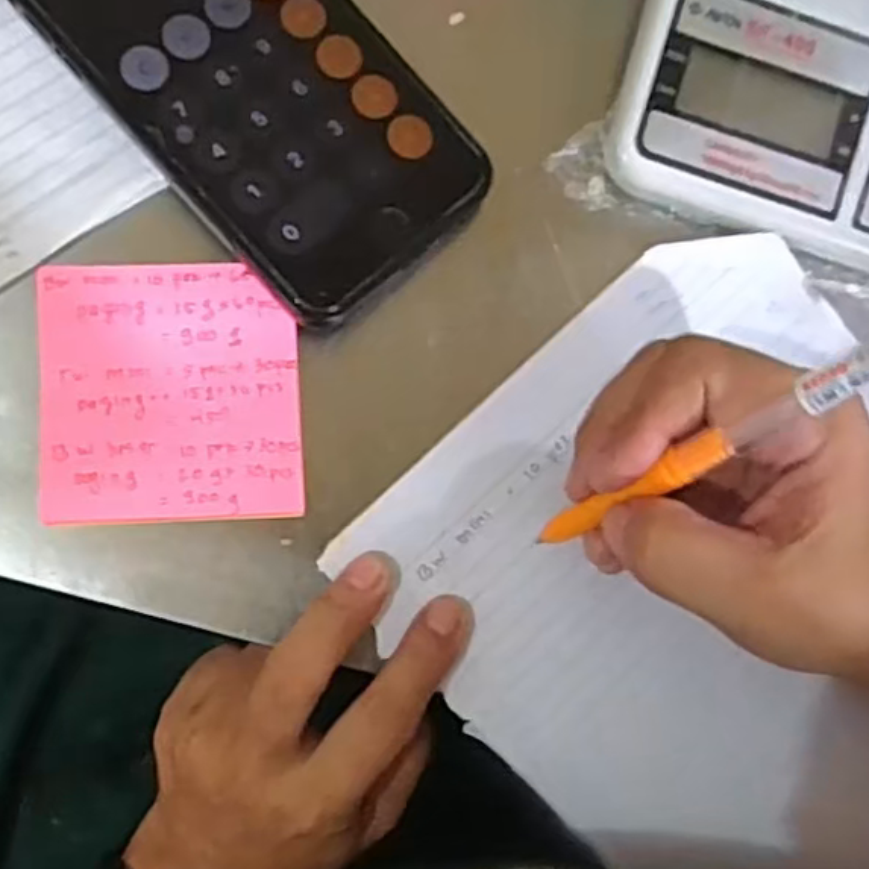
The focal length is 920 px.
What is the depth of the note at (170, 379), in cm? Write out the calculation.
Opposite edges: (39, 394), (300, 394)
True size ≈ 7.7 cm
Apparent size = 300 - 39 = 261 px
Depth = focal length · true size / apparent size = 920 · 7.7 / 261 = 27.1 cm
